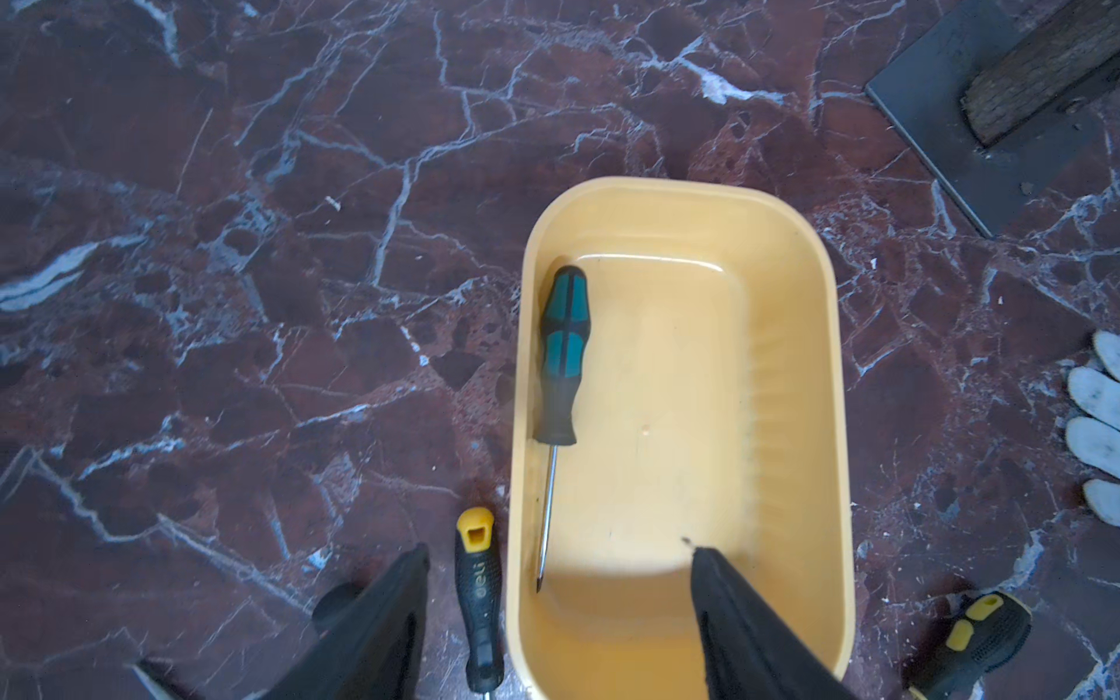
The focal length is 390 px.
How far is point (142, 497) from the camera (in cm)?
22.2
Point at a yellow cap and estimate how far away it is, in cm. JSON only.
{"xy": [475, 521], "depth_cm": 21.6}
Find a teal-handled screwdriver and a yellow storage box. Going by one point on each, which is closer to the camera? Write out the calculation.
Teal-handled screwdriver: pixel (561, 356), depth ≈ 22.4 cm
Yellow storage box: pixel (840, 425), depth ≈ 19.6 cm
Comparison: 19.6 < 22.4
Closer to the camera: yellow storage box
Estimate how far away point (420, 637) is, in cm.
9.0
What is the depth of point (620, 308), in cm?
25.8
